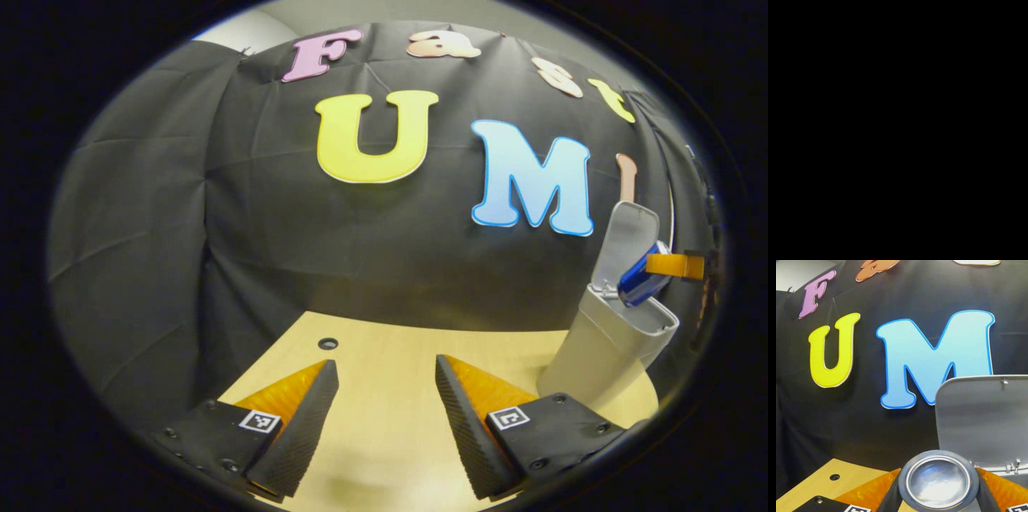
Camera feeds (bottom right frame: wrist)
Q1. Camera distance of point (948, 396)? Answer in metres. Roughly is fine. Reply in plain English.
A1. The z-distance from the camera to point (948, 396) is 0.22 meters.

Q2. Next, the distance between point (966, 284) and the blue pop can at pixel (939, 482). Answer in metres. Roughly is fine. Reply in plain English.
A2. Point (966, 284) and the blue pop can at pixel (939, 482) are 0.57 meters apart.

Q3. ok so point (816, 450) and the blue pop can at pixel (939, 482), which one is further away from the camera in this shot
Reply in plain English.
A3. As for point (816, 450) and the blue pop can at pixel (939, 482), the farther away is point (816, 450).

